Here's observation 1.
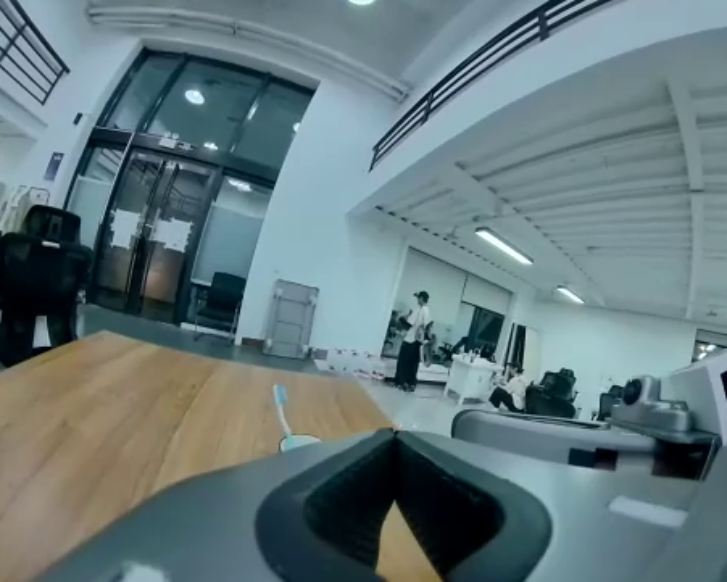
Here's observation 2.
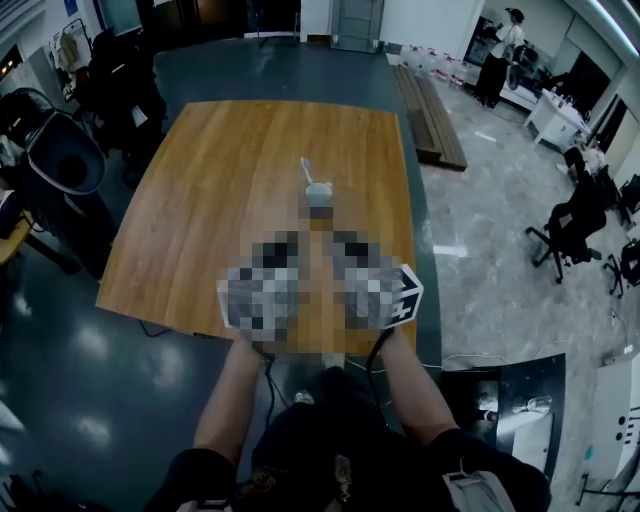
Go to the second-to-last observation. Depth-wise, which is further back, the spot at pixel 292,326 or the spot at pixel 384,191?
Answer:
The spot at pixel 292,326.
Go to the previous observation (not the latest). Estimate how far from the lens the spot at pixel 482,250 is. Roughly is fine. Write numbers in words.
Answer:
Four hundred thirty-one centimetres.
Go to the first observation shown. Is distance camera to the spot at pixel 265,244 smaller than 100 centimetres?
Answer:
No.
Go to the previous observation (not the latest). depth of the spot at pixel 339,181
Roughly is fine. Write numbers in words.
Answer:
Three hundred eighty-five centimetres.
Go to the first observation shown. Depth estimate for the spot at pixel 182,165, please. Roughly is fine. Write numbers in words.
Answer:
Three hundred twenty-five centimetres.
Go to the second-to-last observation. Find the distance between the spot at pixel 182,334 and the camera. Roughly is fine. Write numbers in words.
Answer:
Three hundred sixteen centimetres.
